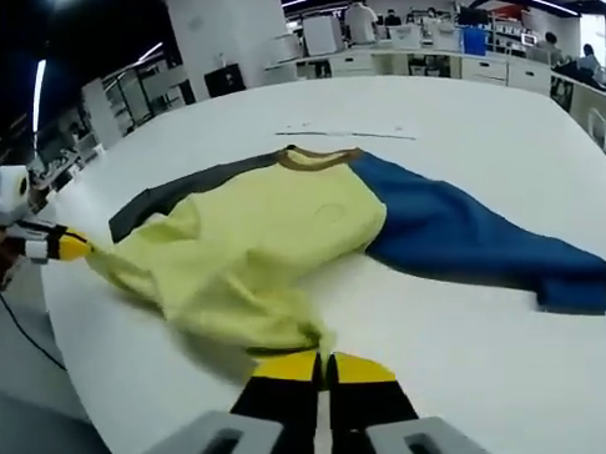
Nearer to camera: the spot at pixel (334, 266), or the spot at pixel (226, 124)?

The spot at pixel (334, 266).

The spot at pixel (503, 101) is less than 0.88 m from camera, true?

Yep.

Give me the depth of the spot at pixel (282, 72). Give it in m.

Roughly 2.8 m.

